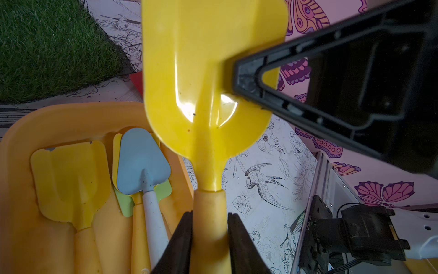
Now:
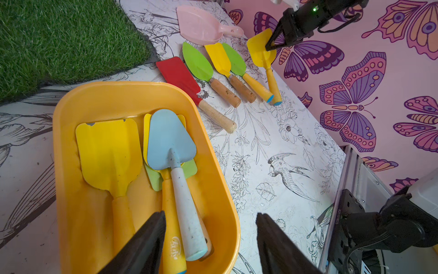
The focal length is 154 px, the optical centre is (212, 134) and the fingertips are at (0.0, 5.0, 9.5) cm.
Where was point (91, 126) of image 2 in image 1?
[51, 152]
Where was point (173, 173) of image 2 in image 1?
[144, 197]
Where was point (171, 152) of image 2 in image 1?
[144, 174]
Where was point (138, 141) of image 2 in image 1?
[106, 164]
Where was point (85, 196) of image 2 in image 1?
[42, 233]
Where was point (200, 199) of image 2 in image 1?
[175, 220]
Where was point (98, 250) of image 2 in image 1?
out of view
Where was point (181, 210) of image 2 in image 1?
[152, 239]
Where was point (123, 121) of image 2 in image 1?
[90, 143]
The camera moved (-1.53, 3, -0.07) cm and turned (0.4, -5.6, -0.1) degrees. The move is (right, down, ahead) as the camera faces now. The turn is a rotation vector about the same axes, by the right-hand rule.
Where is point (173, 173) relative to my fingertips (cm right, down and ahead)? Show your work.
In image 1: (144, 197)
Lens distortion: small
Corrected for the turn = (144, 197) rotated by (-0.4, 5.6, 0.1) degrees = (161, 196)
Shift in y = 196 - 173 = 23 px
Pixels from centre = 196 - 134 = 62 px
Depth = (focal length * move down - pixels from centre * move ahead) / shift = (154 * 3 - 62 * (-0.07)) / 23 = (462 - (-4.34)) / 23 = 466.34 / 23 = 20.3 cm
Right of the camera: about -5.1 cm
Down from the camera: about 4.8 cm
Offset = (right, down, depth) - fingertips = (-5.1, 4.8, 20.3) - (0.0, 5.0, 9.5) = (-5.1, -0.2, 10.8) cm
Between the fingers? no
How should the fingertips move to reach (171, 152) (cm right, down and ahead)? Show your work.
In image 1: (144, 174)
Lens distortion: small, but non-square pixels can throw off triangulation
Depth by eye: about 23.0 cm
Right of the camera: about -6.0 cm
Down from the camera: about 2.6 cm
Offset = (right, down, depth) - fingertips = (-6.0, 2.6, 23.0) - (0.0, 5.0, 9.5) = (-6.0, -2.4, 13.5) cm
Between the fingers? no
